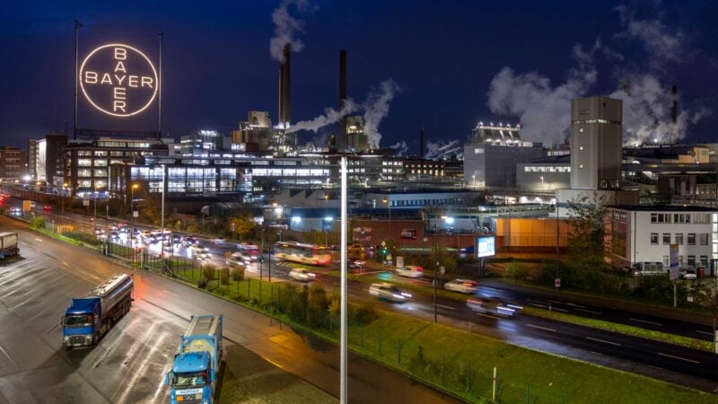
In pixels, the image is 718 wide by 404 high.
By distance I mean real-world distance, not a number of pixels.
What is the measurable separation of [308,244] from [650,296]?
25.6 metres

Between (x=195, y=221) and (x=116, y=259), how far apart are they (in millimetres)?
22806

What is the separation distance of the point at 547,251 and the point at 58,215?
62.0 metres

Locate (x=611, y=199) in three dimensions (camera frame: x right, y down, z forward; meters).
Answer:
(24.58, -0.22, 52.62)

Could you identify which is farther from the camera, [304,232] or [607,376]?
[304,232]

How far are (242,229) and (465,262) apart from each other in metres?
21.6

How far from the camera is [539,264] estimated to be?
41.0 meters

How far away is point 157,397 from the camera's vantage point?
1516cm

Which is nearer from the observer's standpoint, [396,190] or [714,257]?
[714,257]

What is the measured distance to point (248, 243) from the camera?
47875 millimetres

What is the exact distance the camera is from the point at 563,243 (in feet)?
156

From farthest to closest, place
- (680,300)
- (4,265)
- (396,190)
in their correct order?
(396,190)
(4,265)
(680,300)

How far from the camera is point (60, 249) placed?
141 feet

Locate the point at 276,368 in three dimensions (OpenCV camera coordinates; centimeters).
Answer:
(-261, 530, 1722)

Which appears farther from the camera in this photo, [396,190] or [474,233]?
[396,190]

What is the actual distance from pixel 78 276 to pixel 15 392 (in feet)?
59.5

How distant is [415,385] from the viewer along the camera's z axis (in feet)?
53.8

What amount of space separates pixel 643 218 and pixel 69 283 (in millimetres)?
36435

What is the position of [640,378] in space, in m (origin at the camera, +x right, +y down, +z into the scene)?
(8.49, 5.32, 16.33)

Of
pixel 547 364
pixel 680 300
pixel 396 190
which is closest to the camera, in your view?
pixel 547 364

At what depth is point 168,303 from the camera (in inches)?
1009

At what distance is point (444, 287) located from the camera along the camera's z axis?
30.0 metres

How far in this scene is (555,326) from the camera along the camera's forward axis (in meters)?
22.5
